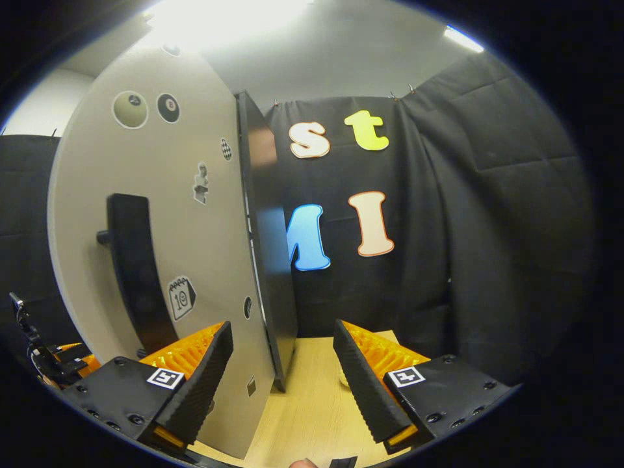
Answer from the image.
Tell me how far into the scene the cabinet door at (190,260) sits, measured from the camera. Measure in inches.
7.1
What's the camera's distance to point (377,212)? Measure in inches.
33.6
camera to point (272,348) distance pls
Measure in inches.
15.1
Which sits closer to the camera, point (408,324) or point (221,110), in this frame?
point (221,110)
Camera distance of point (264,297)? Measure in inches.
14.8
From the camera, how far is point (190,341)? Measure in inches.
3.7
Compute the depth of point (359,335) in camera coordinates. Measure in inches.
4.6
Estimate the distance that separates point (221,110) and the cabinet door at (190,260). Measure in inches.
11.6
